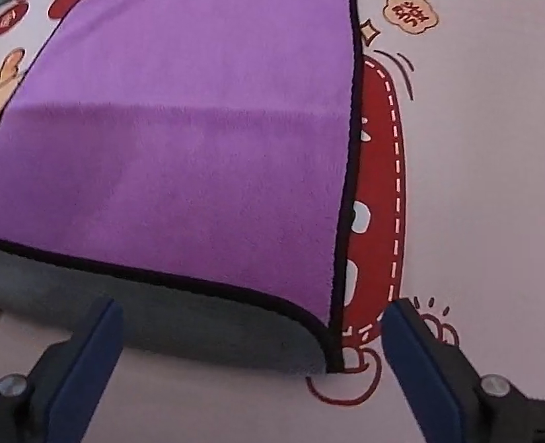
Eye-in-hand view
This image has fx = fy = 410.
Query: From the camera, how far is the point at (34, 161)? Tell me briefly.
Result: Around 0.260 m.
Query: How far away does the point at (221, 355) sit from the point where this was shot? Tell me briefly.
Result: Depth: 0.194 m.
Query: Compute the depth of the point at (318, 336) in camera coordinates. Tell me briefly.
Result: About 0.185 m from the camera.
